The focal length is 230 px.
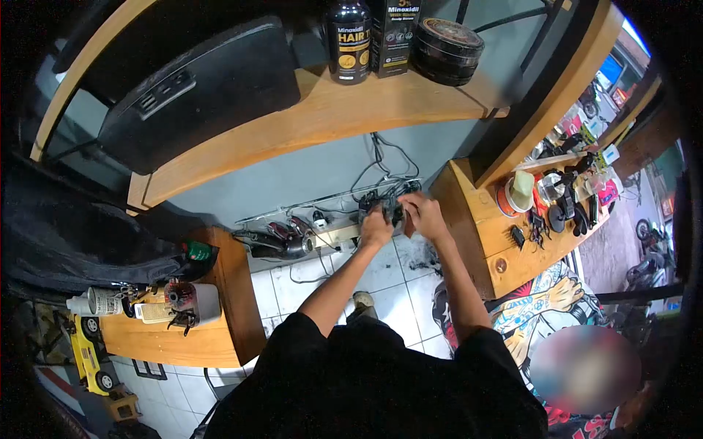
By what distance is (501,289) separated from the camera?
16.17 inches

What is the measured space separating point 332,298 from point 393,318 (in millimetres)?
1008

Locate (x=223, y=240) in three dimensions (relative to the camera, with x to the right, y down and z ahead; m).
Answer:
(-0.309, 0.039, 0.502)

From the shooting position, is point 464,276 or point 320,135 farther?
point 464,276

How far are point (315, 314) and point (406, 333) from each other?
3.519 ft

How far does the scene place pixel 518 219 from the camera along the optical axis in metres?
0.442

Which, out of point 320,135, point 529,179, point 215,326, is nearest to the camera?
point 320,135

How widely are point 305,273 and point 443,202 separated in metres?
0.967

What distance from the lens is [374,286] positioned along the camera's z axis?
50.11 inches

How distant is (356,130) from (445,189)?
1.564 feet

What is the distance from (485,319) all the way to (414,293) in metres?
0.970

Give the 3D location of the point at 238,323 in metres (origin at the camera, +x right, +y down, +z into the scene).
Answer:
(-0.257, 0.232, 0.450)

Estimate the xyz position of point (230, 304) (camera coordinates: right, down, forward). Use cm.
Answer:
(-27.3, 18.5, 45.0)

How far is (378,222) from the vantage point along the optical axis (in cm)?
48.8

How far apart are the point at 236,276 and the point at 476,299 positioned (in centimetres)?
54.3

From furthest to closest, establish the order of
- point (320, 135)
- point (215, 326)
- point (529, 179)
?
1. point (215, 326)
2. point (529, 179)
3. point (320, 135)

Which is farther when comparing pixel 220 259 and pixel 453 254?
pixel 220 259

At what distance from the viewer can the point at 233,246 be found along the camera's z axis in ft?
1.773

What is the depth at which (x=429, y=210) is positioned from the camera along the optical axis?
1.394 ft

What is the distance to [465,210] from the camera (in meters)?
0.478

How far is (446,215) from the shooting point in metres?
0.586

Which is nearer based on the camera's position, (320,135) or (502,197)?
(320,135)

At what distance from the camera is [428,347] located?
116.4 cm
